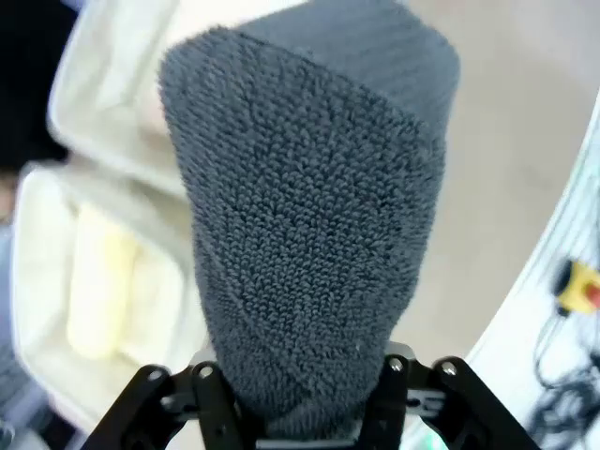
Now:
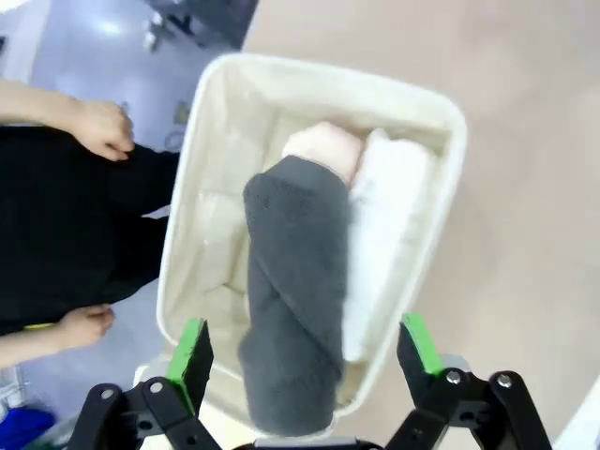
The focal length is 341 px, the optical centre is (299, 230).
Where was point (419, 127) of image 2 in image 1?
out of view
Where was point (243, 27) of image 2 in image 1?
out of view
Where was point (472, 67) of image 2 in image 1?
out of view
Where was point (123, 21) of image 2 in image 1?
out of view
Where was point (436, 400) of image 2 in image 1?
on the gripper
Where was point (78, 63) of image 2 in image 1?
out of view
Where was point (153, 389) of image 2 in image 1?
on the gripper
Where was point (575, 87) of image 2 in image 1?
out of view
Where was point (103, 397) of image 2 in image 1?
on the gripper
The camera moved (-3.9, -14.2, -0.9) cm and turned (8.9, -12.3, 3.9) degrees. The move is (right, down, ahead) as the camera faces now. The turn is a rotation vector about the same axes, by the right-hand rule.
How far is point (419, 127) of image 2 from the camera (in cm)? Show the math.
Same point in image 1: out of view, so can't triangulate
Depth ≈ 25.7 cm
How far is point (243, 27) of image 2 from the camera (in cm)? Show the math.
Same point in image 1: out of view, so can't triangulate
Depth ≈ 122.4 cm
